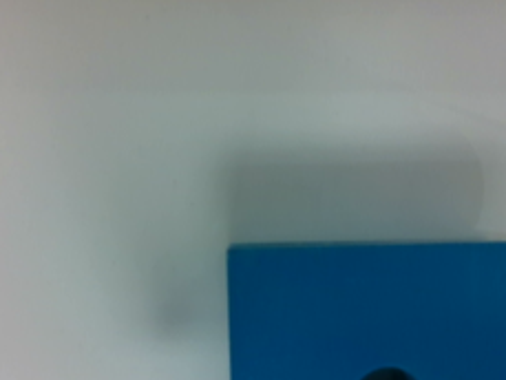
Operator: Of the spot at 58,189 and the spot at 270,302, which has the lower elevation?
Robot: spot at 58,189
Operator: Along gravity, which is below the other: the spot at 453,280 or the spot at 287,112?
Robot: spot at 287,112
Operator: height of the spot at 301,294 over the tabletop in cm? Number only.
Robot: 2.8
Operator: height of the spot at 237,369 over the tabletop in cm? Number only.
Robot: 2.8
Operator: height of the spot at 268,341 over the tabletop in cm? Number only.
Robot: 2.8
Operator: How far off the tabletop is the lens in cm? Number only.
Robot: 17.7
